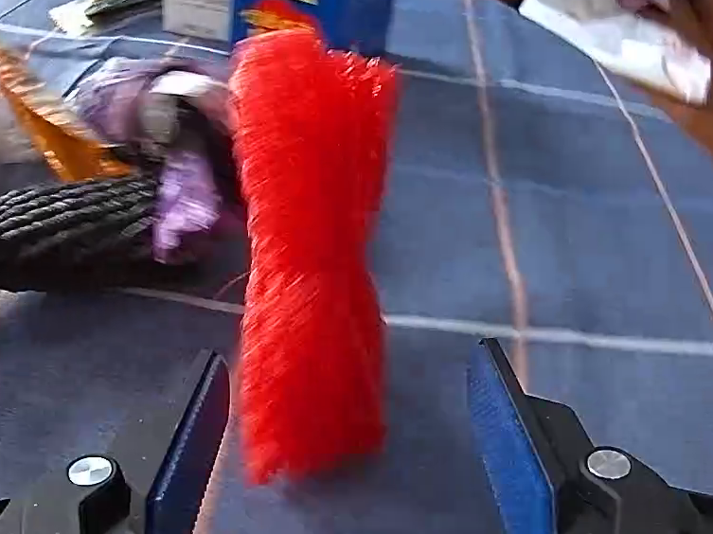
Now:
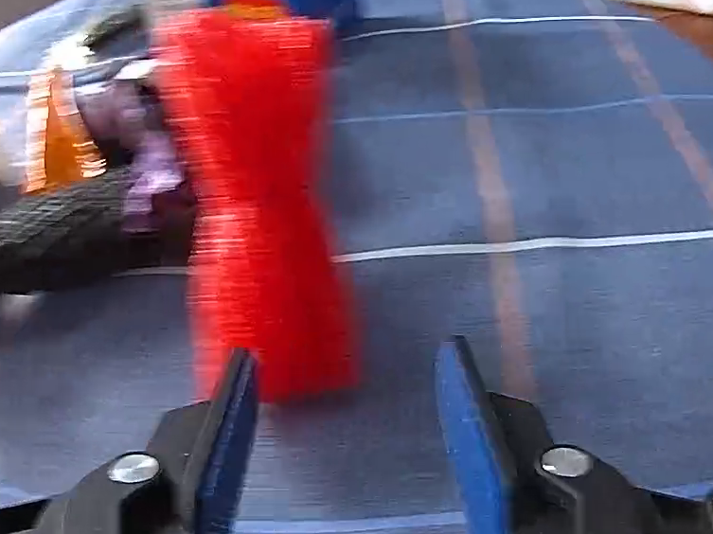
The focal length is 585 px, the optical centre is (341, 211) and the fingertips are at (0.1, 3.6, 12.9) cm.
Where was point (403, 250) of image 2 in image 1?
[424, 320]
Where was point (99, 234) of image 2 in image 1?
[107, 245]
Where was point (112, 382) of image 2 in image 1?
[101, 413]
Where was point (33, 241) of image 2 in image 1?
[26, 237]
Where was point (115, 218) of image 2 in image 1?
[127, 231]
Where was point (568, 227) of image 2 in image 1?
[580, 322]
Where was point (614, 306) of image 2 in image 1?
[620, 412]
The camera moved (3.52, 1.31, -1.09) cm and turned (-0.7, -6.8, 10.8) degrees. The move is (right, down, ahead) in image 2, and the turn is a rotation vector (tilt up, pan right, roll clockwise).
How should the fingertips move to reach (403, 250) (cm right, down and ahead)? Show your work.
In image 1: (424, 320)
Lens distortion: small
With the camera's turn undone = (424, 320) rotated by (0.7, 6.8, -10.8) degrees = (515, 291)
Shift in x = 515 - 403 = 112 px
Pixels from centre = 515 - 341 = 174 px
Depth = (focal length * move right - pixels from centre * move ahead) / shift = (585 * 3.52 - 174 * (-1.09)) / 112 = (2059.2 - (-189.66)) / 112 = 2248.86 / 112 = 20.1 cm
Right of the camera = (x - centre x) * depth / focal length = (403 - 341) * 20.1 / 585 = 2.1 cm
Down from the camera = (y - centre y) * depth / focal length = (250 - 211) * 20.1 / 585 = 1.3 cm
Offset = (right, down, depth) - fingertips = (2.1, 1.3, 20.1) - (0.1, 3.6, 12.9) = (2.0, -2.3, 7.2) cm
Would the fingertips close on that exact spot? no
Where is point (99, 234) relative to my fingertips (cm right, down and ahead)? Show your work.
In image 1: (107, 245)
Lens distortion: large, but it has little effect on this depth
With the camera's turn undone = (107, 245) rotated by (0.7, 6.8, -10.8) degrees = (193, 272)
Shift in x = 193 - 99 = 94 px
Pixels from centre = 193 - 341 = -148 px
Depth = (focal length * move right - pixels from centre * move ahead) / shift = (585 * 3.52 - (-148) * (-1.09)) / 94 = (2059.2 - 161.32) / 94 = 1897.88 / 94 = 20.2 cm
Right of the camera ≈ -8.9 cm
Down from the camera ≈ 0.8 cm
Offset = (right, down, depth) - fingertips = (-8.9, 0.8, 20.2) - (0.1, 3.6, 12.9) = (-9.0, -2.8, 7.3) cm
Would the fingertips close on that exact spot? no
